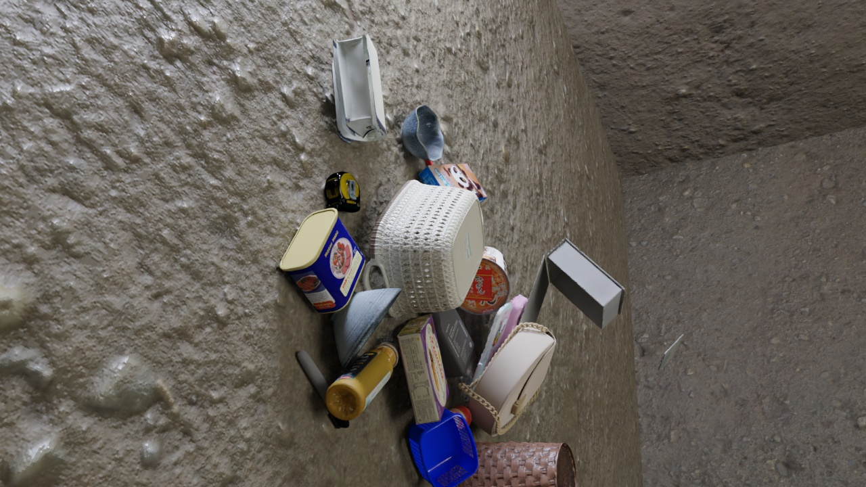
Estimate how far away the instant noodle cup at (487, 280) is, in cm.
127.7
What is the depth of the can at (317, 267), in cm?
84.4
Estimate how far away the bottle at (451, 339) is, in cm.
113.3
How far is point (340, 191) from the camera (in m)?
0.92
